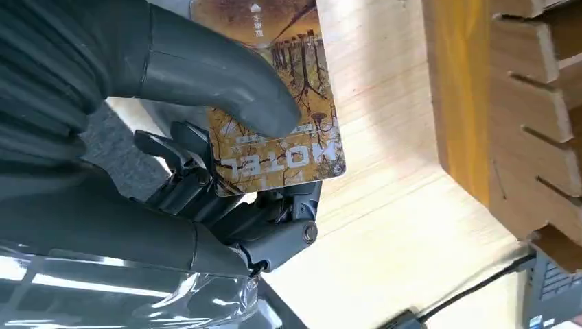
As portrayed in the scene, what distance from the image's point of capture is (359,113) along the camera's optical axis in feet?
0.823

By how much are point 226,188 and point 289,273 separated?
9.45 inches

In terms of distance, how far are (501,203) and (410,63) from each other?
0.413 feet

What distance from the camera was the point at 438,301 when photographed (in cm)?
43.8

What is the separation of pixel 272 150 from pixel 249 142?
10 millimetres

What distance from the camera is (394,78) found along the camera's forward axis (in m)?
0.240

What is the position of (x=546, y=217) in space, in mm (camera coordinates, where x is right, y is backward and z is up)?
(150, -173, -30)

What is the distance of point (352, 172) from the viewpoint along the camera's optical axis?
0.282 metres

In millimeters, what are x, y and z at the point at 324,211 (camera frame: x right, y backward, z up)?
(33, -301, -45)

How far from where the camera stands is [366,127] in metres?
0.259

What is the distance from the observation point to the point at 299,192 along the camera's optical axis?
0.137m

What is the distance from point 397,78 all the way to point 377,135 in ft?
0.169

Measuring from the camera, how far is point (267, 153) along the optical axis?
12.7 cm

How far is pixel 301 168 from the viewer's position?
12.8cm

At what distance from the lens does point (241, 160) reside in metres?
0.128

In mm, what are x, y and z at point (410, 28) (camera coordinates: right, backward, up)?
(88, -220, 103)

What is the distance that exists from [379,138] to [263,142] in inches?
6.65
